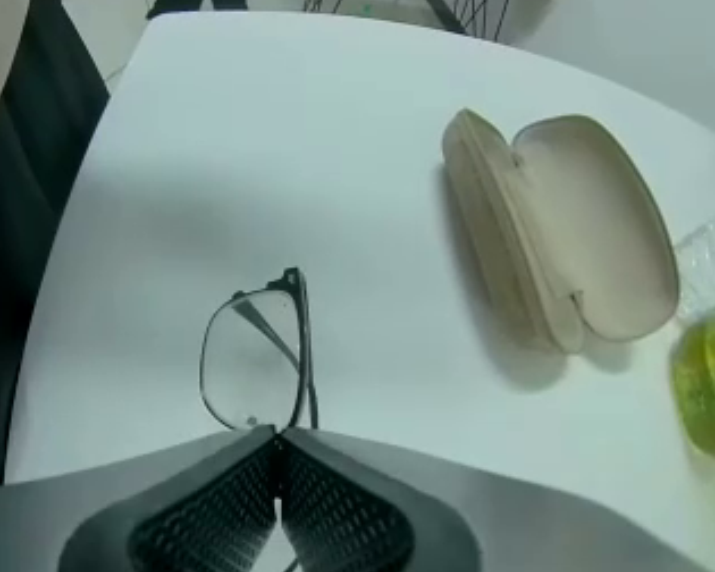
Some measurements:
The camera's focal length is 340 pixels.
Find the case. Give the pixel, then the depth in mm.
(568, 232), 236 millimetres

